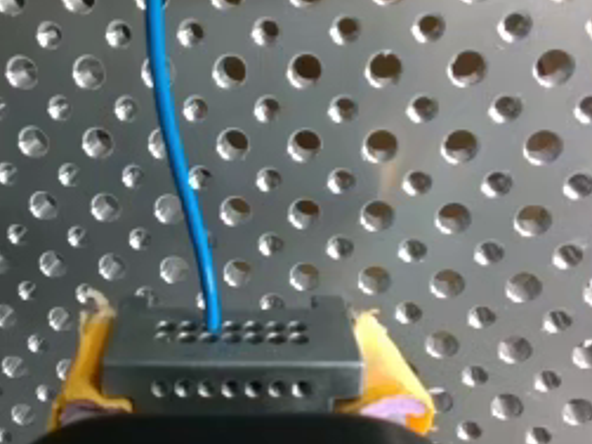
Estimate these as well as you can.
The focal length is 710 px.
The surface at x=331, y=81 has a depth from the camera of one hundred eighty-nine millimetres.
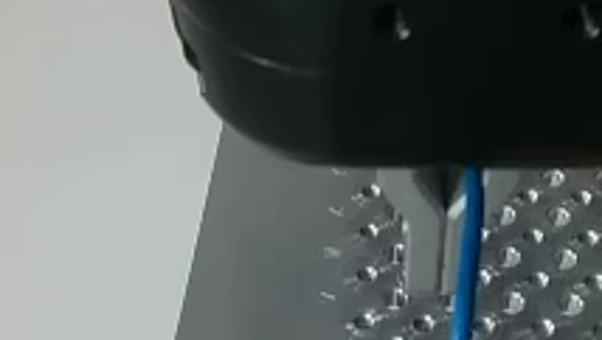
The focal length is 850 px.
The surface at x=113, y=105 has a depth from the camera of three hundred eighty-five millimetres.
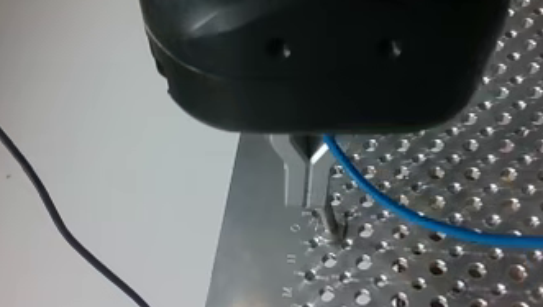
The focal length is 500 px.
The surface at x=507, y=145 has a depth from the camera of three hundred six millimetres.
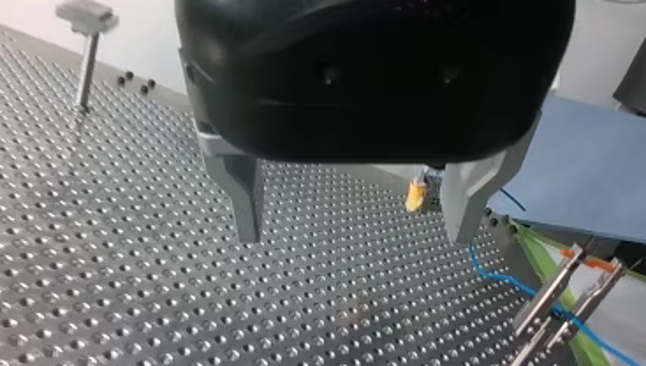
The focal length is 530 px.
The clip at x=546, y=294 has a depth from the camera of two hundred ninety-five millimetres.
